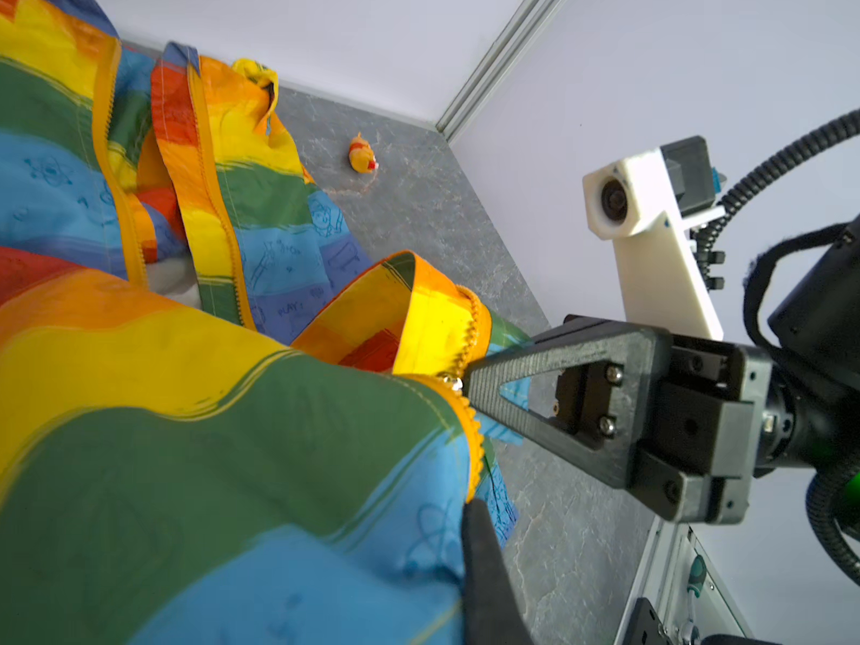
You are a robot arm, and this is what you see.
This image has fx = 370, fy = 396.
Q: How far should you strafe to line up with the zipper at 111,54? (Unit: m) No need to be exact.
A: 0.23 m left
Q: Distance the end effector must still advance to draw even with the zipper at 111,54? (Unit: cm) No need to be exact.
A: 24 cm
